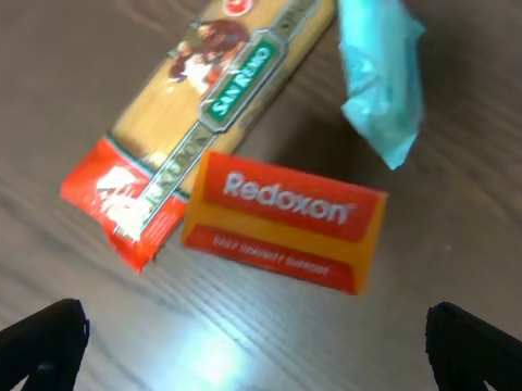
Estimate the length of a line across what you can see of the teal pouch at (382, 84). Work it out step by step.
Physical size ≈ 4.8 cm
Edge pixels: (346, 84), (421, 84)
Size in the image = 421 - 346 = 75 px
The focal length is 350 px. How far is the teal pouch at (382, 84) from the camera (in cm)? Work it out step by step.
Distance from the camera = focal length · physical size / size in the image = 350 · 4.8 / 75 = 22.4 cm
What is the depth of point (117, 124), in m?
0.261
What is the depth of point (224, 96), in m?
0.248
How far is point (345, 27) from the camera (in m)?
0.229
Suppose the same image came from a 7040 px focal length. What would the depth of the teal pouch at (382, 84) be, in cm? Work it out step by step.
Distance from the camera = focal length · physical size / size in the image = 7040 · 4.8 / 75 = 450.6 cm
